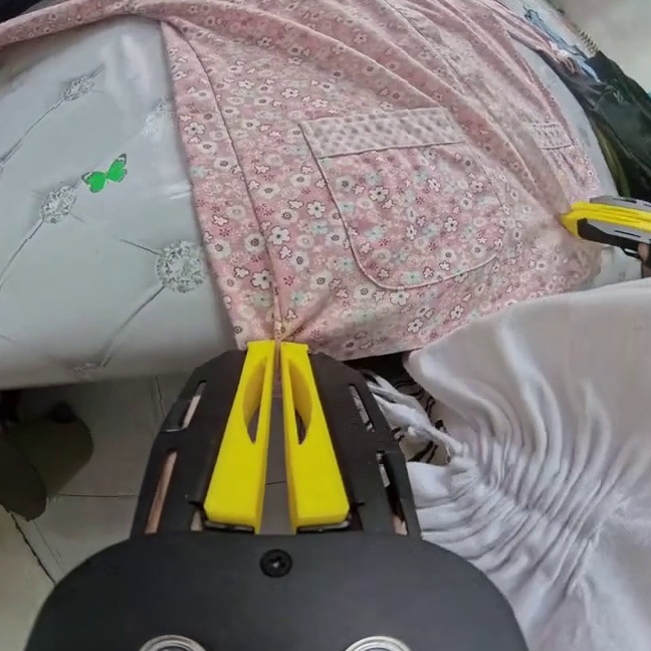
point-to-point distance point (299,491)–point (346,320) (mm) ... 125
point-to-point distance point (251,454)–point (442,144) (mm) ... 262
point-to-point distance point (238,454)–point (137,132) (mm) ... 226
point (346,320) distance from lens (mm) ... 178
